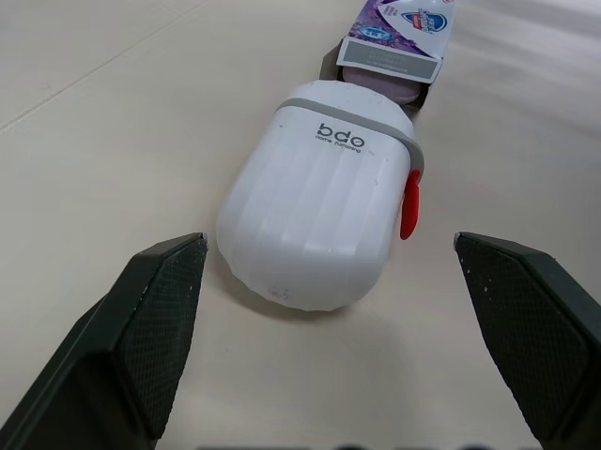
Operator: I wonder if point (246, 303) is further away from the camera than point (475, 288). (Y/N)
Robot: Y
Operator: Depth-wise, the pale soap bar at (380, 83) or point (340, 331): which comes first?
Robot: point (340, 331)
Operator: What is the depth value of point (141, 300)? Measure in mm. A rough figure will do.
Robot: about 64 mm
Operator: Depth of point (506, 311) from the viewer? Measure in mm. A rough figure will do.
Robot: about 78 mm
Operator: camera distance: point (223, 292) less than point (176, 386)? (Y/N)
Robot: N
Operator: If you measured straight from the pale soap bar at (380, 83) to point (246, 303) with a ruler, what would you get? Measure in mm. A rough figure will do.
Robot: about 157 mm
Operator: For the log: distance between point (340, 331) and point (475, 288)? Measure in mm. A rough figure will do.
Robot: about 63 mm
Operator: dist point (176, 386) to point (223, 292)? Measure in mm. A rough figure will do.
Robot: about 67 mm
